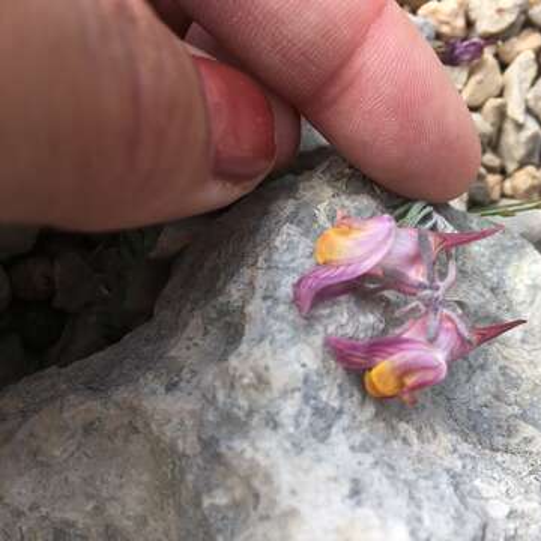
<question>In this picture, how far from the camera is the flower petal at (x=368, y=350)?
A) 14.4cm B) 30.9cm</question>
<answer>A</answer>
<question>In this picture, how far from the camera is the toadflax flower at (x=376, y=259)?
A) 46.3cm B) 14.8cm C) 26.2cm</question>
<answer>B</answer>
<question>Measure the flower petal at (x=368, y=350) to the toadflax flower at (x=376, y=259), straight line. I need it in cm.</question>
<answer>1.0cm</answer>
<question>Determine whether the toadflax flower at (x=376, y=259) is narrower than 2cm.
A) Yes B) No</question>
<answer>A</answer>
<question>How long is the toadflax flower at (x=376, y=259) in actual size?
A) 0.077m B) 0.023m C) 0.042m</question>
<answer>B</answer>
